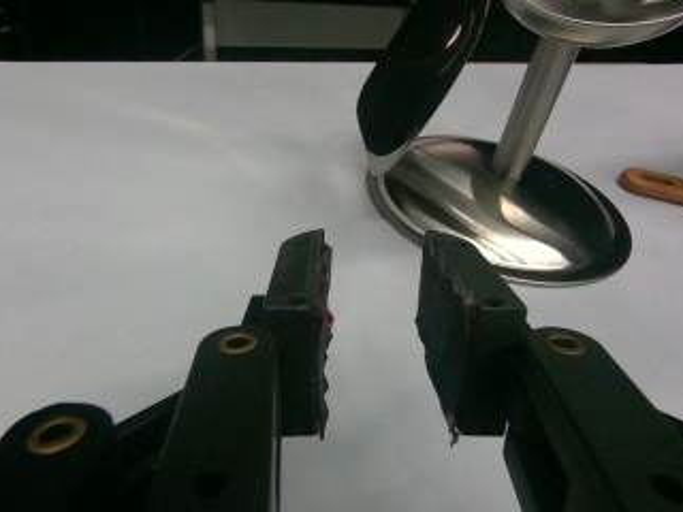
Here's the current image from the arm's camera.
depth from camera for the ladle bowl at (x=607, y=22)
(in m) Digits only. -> 0.172
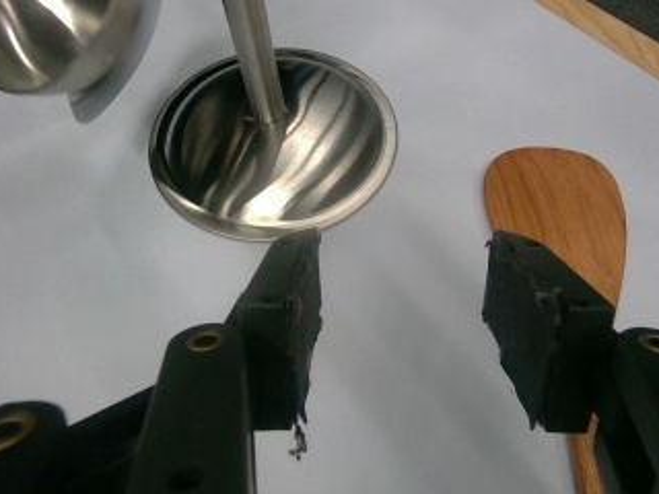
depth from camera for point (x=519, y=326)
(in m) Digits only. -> 0.082
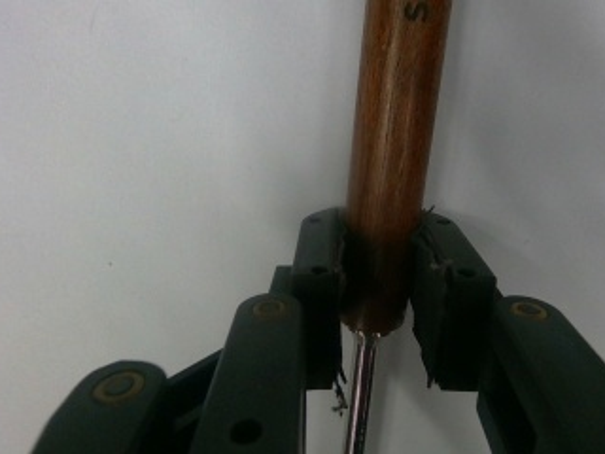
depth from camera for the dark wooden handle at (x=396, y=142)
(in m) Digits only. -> 0.078
